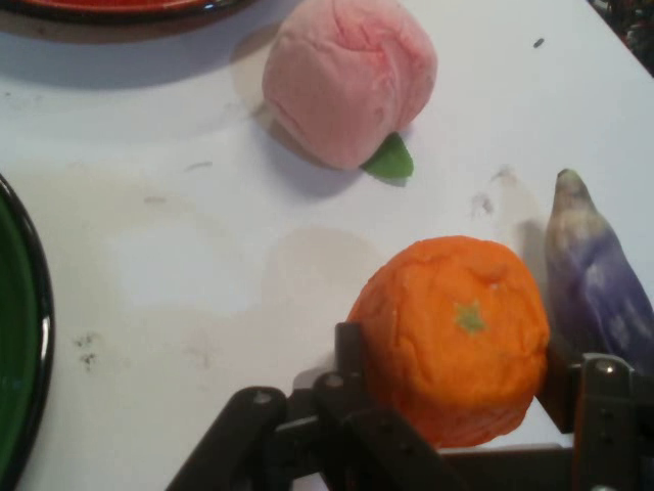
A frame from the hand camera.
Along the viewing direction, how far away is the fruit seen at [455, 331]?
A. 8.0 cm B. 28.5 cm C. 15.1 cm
C. 15.1 cm

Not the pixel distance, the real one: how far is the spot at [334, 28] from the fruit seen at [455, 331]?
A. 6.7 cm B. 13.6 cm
B. 13.6 cm

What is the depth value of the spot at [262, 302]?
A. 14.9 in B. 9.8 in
B. 9.8 in

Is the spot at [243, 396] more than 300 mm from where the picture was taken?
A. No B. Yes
A. No

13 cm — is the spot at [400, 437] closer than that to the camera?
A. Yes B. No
A. Yes

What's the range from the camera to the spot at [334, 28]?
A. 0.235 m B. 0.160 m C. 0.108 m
A. 0.235 m

